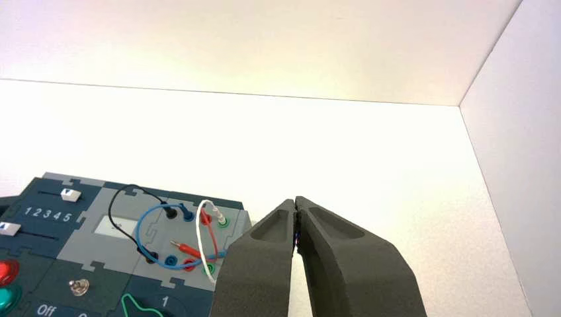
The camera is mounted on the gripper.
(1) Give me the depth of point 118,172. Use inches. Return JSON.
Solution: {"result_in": 20.2}
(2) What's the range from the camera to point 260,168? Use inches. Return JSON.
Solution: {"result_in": 19.9}
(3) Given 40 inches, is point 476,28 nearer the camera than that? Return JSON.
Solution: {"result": true}
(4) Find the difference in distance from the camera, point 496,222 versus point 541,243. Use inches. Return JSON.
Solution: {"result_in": 2.8}
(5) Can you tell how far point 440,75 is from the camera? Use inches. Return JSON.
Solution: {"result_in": 20.9}
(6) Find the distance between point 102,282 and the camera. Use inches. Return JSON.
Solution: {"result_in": 12.4}
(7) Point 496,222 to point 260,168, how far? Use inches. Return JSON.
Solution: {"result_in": 15.0}
